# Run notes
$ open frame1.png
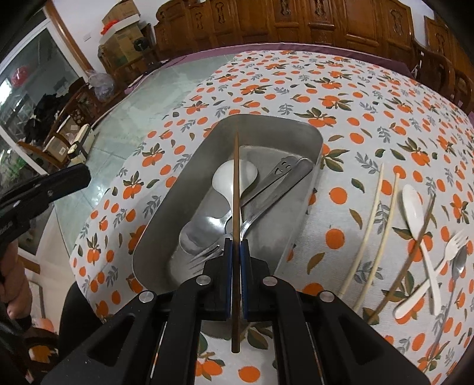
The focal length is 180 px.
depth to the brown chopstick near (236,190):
5.7 inches
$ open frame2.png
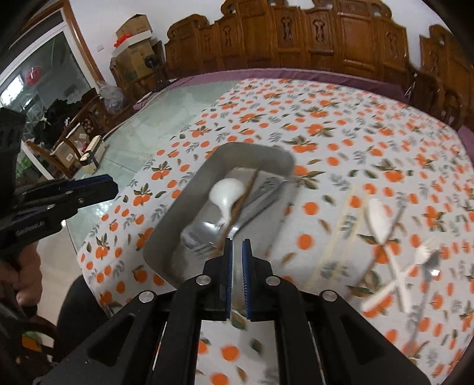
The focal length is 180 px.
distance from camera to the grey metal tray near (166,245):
8.8 inches
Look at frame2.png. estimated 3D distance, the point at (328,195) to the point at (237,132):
9.3 inches
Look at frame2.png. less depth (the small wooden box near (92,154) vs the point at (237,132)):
the point at (237,132)
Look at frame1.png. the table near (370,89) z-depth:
9.9 inches
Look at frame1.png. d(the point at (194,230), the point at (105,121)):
28.3 inches
